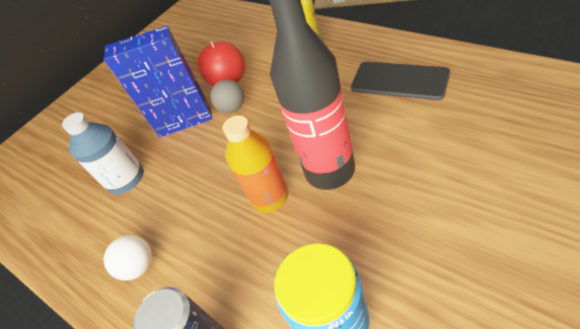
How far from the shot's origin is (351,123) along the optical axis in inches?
25.64

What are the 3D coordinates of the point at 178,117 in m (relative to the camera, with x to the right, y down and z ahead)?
(-0.186, -0.079, 0.713)

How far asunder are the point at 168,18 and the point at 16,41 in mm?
308

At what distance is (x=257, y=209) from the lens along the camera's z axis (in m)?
0.586

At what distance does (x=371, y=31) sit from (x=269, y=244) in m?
0.466

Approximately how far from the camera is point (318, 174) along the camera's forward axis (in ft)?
1.826

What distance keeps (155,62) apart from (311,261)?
406 millimetres

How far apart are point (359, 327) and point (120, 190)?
0.439 meters

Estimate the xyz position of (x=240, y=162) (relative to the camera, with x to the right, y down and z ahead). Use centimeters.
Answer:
(-5.9, -0.2, 50.4)

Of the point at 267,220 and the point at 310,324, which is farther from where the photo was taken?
the point at 267,220

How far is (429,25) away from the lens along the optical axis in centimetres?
225.0

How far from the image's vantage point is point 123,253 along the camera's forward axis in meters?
0.530

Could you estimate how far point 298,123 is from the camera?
486 mm

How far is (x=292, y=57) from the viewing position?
1.401ft

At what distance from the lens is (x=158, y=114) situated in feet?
2.293

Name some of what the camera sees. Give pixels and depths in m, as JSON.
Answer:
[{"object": "box", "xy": [158, 80], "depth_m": 0.654}, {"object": "bottle", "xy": [102, 154], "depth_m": 0.611}, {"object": "ball", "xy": [227, 96], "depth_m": 0.691}]
